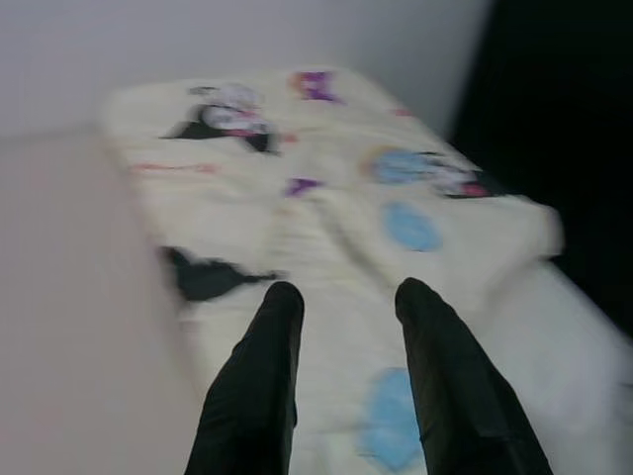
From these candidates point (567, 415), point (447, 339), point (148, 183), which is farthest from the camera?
point (148, 183)

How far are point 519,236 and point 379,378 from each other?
0.309m

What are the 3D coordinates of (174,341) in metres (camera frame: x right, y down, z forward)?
(-0.179, 0.131, 0.496)

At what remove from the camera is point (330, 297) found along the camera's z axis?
46.6 centimetres

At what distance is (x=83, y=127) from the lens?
2.696ft

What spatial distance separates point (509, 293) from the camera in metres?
0.567

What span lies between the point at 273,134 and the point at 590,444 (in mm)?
683

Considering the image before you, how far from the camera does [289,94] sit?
34.83 inches

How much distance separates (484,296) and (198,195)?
43.1 cm

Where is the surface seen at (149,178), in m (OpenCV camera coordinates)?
(-0.277, -0.094, 0.655)

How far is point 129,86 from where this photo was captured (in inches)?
31.76

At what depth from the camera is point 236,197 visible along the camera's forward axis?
625 mm

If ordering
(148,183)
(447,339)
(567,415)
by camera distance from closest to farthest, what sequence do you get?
(447,339) < (567,415) < (148,183)

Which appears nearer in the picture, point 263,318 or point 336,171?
point 263,318

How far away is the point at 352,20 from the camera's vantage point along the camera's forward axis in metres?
0.947

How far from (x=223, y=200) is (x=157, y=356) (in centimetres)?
24.4

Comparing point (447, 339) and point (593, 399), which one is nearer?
point (447, 339)

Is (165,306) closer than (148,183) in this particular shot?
Yes

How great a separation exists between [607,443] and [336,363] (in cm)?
35.1

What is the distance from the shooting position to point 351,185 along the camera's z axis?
70.1 centimetres

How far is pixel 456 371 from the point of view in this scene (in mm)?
71

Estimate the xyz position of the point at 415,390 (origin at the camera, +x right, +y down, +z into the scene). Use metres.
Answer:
(0.020, 0.032, 0.082)

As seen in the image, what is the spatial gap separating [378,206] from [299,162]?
239 millimetres
